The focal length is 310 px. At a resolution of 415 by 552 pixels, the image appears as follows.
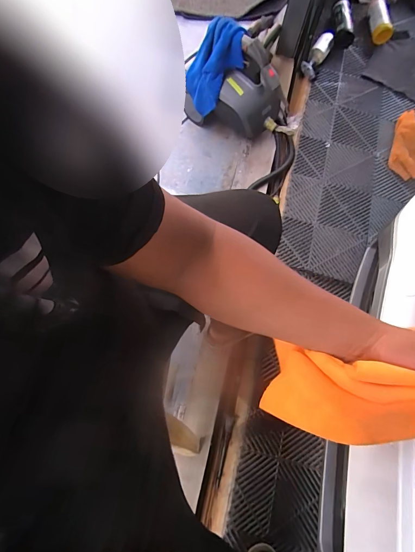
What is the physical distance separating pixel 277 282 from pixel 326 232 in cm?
89.5

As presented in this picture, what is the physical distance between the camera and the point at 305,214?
117.7 cm

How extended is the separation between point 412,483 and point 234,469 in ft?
1.965

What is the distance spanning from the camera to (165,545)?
482 millimetres

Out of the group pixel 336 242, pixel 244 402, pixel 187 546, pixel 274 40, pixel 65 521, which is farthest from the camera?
pixel 274 40

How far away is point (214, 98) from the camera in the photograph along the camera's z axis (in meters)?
1.144

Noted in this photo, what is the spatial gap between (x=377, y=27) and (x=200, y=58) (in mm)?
938

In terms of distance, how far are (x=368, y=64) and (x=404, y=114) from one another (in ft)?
1.003

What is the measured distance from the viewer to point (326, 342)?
36.8cm

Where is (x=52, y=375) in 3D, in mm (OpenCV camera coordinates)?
(-204, 131, 407)

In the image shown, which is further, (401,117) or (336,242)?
(401,117)

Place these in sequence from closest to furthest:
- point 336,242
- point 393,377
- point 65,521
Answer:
point 393,377 < point 65,521 < point 336,242

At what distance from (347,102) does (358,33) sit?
393mm

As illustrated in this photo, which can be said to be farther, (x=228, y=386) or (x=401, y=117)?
(x=401, y=117)

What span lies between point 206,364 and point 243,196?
24.14 inches

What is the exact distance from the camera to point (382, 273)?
2.224 feet

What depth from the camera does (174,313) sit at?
1.648 feet

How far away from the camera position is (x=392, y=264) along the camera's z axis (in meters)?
0.658

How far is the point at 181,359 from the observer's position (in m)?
1.011

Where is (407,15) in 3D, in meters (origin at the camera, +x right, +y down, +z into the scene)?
(1.024, -1.336, 1.584)

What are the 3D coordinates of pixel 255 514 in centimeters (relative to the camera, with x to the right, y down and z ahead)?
(13.6, 67.7, 87.4)

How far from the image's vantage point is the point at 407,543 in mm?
406

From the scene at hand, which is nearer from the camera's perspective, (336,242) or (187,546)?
(187,546)
